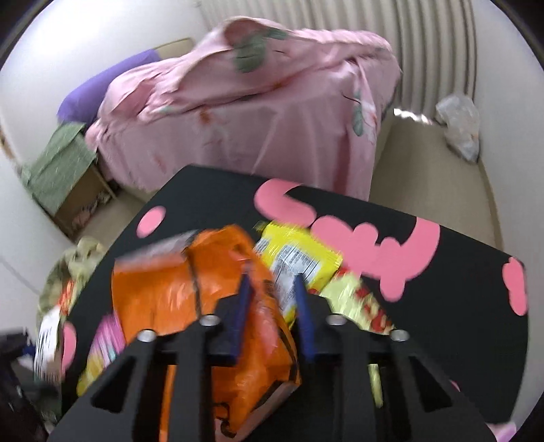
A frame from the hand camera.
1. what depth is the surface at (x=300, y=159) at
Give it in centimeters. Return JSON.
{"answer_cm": 28.1}
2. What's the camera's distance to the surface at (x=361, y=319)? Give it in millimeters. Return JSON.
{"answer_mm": 114}
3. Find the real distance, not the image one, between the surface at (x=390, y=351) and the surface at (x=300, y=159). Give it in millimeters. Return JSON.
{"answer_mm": 263}
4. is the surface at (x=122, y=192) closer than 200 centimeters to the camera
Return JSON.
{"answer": true}
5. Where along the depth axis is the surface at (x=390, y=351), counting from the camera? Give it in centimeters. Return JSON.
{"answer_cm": 6.1}
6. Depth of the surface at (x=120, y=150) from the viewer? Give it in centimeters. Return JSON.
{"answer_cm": 70.1}
